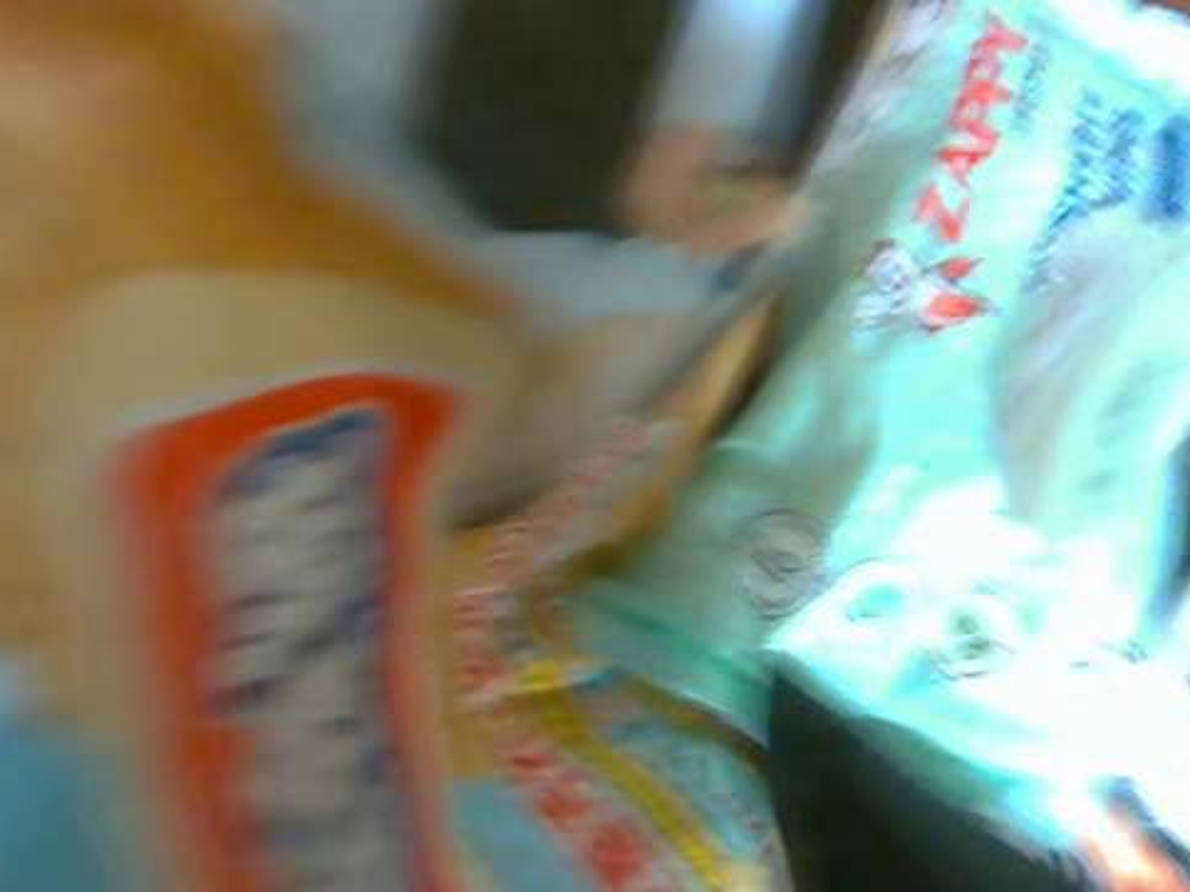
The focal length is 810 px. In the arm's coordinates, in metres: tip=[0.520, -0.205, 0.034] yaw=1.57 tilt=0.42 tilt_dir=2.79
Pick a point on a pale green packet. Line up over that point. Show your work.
Pale green packet: pixel (990, 372)
Going straight down, the gripper lands at: (469, 694)
Gap right in the picture ≈ 0.076 m
Gap up in the picture ≈ 0.045 m
Picture right, in the arm's axes = (cos(yaw), sin(yaw)) = (cos(1.57), sin(1.57)) = (0.001, 1.000)
Picture up, in the arm's axes = (-sin(yaw), cos(yaw)) = (-1.000, 0.001)
Move = gap right · picture right + gap up · picture up = 0.076 · (0.001, 1.000) + 0.045 · (-1.000, 0.001) = (-0.045, 0.076) m
New position = tip + move = (0.520, -0.205) + (-0.045, 0.076) = (0.475, -0.129) m
Distance to move = √((-0.045)² + 0.076²) = 0.088 m
Already lined up (within 0.02 m)? 0.088 ≥ 0.02, so no
